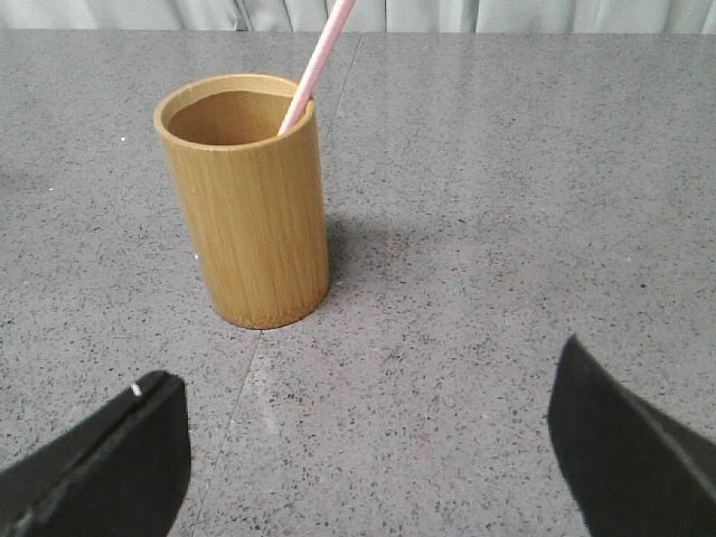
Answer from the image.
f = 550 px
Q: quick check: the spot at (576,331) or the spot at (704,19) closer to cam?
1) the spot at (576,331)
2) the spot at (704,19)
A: 1) the spot at (576,331)
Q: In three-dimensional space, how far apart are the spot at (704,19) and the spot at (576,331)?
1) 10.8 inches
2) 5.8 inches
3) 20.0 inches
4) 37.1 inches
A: 3) 20.0 inches
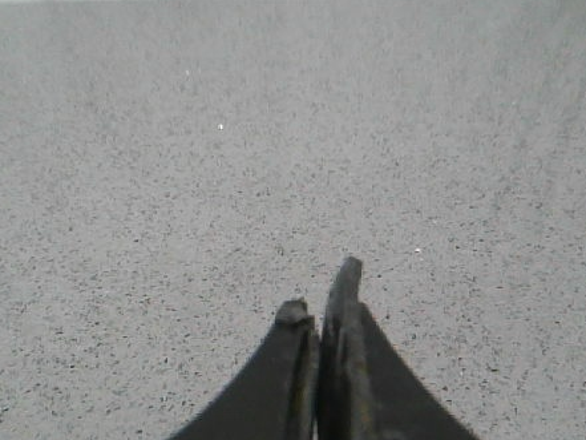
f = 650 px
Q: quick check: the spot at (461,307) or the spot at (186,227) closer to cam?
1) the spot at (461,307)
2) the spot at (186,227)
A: 1) the spot at (461,307)
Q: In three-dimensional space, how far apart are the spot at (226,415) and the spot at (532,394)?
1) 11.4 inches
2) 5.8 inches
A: 1) 11.4 inches
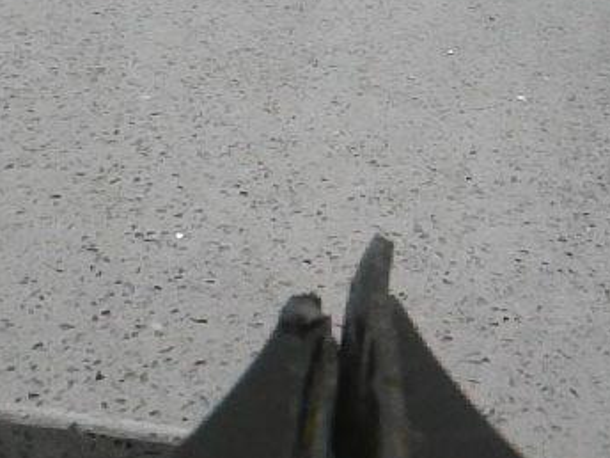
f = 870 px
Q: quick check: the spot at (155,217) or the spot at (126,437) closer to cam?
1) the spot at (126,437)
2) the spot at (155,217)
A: 1) the spot at (126,437)
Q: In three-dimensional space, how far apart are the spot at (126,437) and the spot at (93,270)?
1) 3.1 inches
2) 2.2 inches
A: 2) 2.2 inches
